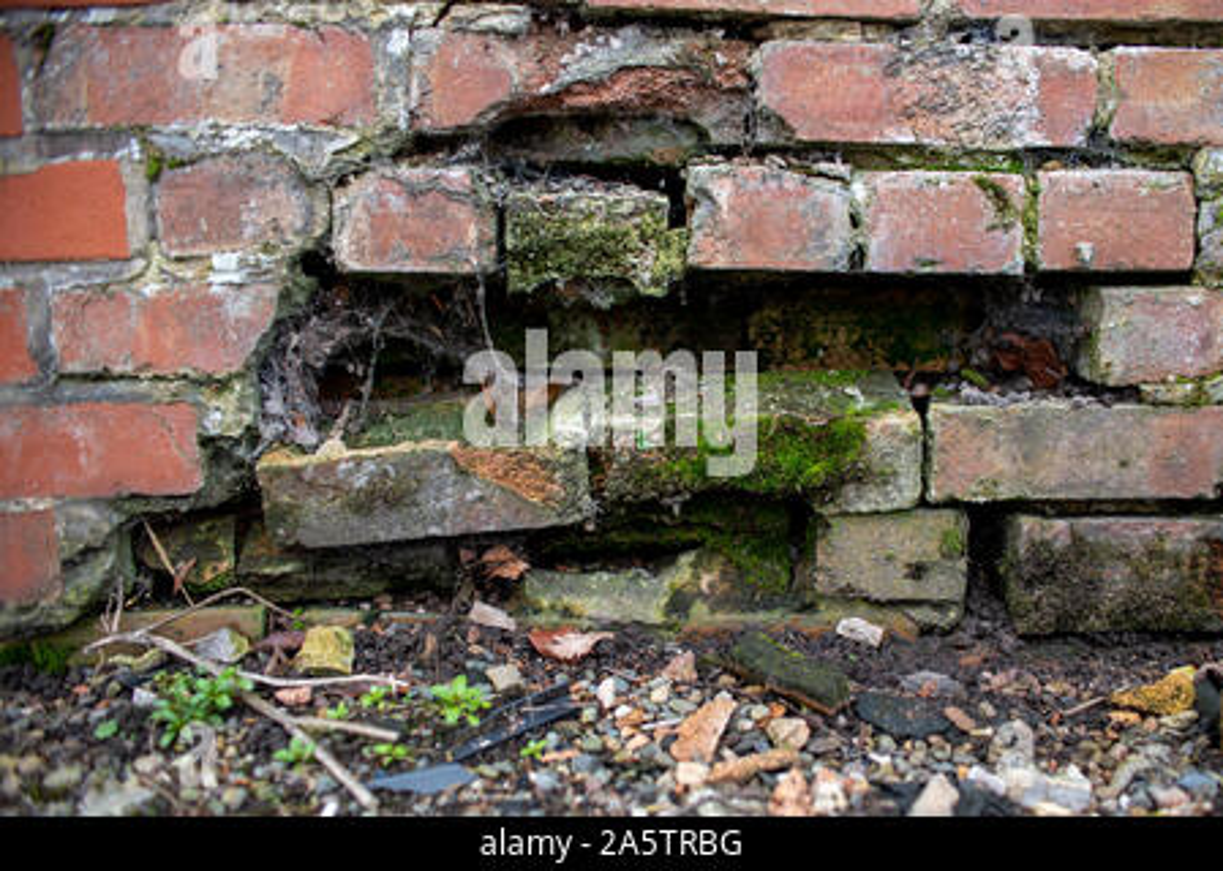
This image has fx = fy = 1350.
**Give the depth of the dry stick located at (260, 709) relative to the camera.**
0.817 meters

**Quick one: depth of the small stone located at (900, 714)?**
0.831 meters

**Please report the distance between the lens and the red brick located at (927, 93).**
0.871 meters

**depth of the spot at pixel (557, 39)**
0.861 meters

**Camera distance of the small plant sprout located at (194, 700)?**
0.812 meters

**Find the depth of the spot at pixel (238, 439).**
0.877 meters

